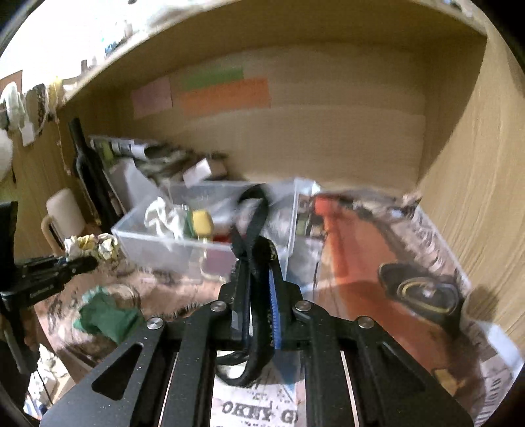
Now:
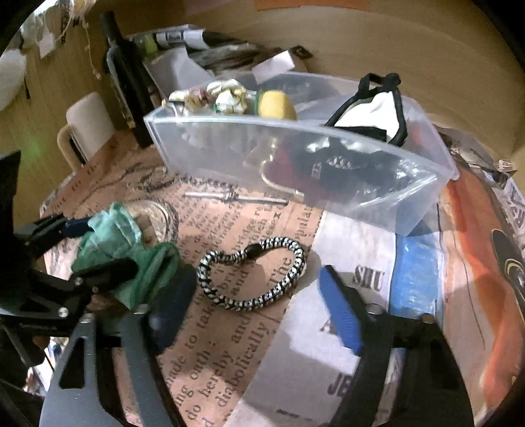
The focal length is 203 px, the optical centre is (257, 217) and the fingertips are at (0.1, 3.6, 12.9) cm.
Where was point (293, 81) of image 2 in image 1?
[211, 187]
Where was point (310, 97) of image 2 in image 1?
[224, 196]
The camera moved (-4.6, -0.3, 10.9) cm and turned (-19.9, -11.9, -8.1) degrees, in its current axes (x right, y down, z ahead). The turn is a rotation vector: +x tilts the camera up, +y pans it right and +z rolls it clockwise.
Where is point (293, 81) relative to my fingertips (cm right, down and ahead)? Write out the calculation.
Same point in image 1: (211, 187)
Lens distortion: too large to triangulate
Estimated depth ≈ 22.3 cm
Right of the camera ≈ 4.8 cm
Down from the camera ≈ -18.1 cm
Offset = (right, down, depth) − fingertips = (4.8, -18.1, 22.3) − (0.1, 3.6, 12.9) = (4.7, -21.7, 9.4) cm
Would the fingertips close on that exact spot? no
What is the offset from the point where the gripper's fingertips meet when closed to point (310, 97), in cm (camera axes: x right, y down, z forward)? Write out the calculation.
Same point in image 1: (224, 196)
Lens distortion: too large to triangulate
Estimated depth ≈ 24.4 cm
Right of the camera ≈ 7.5 cm
Down from the camera ≈ -17.0 cm
Offset = (right, down, depth) − fingertips = (7.5, -17.0, 24.4) − (0.1, 3.6, 12.9) = (7.4, -20.6, 11.5) cm
Would the fingertips close on that exact spot? no
